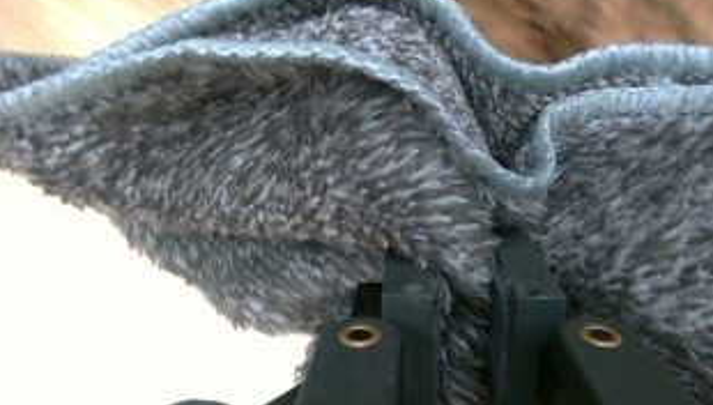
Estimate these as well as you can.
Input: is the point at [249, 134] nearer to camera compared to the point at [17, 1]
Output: Yes
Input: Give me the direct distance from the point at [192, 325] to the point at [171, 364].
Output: Roughly 1.3 cm
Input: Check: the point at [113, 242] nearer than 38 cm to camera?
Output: Yes
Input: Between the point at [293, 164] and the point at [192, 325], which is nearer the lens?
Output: The point at [293, 164]
